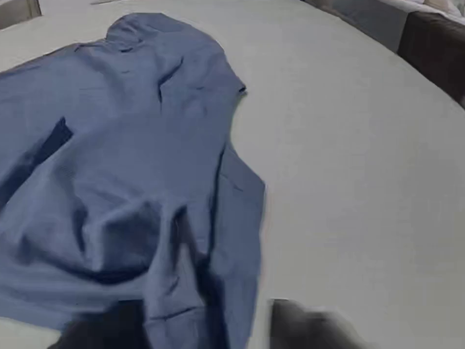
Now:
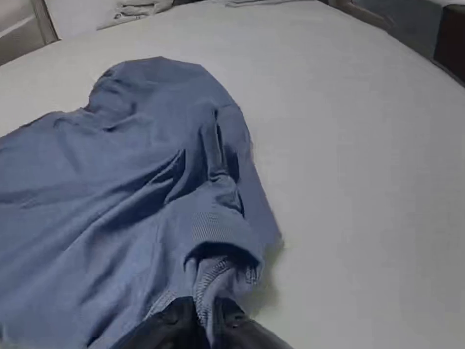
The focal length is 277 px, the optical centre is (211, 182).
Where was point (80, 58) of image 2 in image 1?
[82, 22]
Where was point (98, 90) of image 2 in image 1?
[114, 28]
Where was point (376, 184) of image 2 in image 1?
[313, 82]
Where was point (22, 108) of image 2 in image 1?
[35, 52]
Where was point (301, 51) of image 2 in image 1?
[270, 23]
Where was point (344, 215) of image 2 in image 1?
[291, 92]
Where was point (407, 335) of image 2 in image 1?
[335, 143]
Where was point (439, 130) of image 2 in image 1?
[366, 67]
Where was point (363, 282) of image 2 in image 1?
[303, 117]
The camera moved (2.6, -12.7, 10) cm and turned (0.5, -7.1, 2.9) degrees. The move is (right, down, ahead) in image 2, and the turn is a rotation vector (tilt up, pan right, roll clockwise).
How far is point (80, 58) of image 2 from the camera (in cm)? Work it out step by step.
Match in image 1: (82, 22)
Lens distortion: too large to triangulate
Estimated depth: about 64.0 cm
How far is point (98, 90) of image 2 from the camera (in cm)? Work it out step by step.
Match in image 1: (114, 28)
Lens distortion: too large to triangulate
Estimated depth: about 32.7 cm
